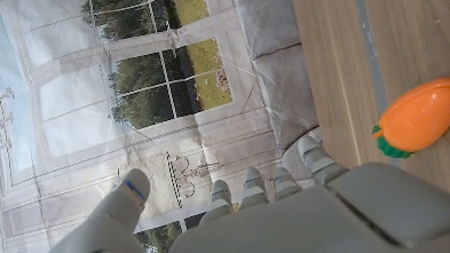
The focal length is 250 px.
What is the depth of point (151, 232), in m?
0.516
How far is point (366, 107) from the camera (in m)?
0.313
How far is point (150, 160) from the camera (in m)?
0.520
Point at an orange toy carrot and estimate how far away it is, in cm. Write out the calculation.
Location: (416, 123)
Edges: (404, 95), (438, 138)
Span in pixels = sqrt((438 - 404)**2 + (138 - 95)**2) = 55 px
Real span ~ 3.8 cm
Depth = focal length * real span / span in pixels = 250 * 3.8 / 55 = 17.3 cm
